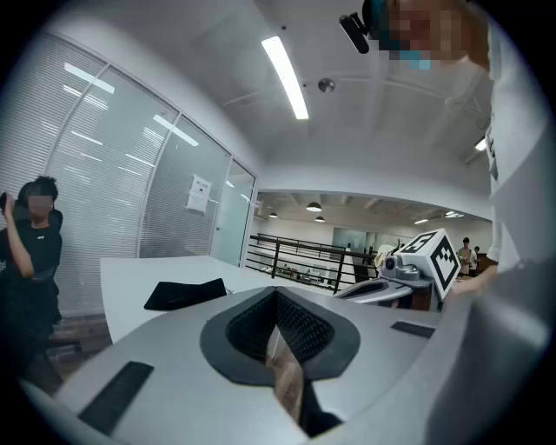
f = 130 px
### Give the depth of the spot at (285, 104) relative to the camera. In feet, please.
Approx. 6.6 feet.

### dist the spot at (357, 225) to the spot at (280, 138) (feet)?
Approx. 14.0 feet.

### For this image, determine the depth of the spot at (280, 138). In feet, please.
Approx. 10.2 feet.

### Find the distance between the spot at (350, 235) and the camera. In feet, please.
Approx. 15.6 feet.

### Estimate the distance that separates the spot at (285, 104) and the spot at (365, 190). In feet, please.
Approx. 7.4 feet.

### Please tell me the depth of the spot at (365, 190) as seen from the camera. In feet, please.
Approx. 7.1 feet.

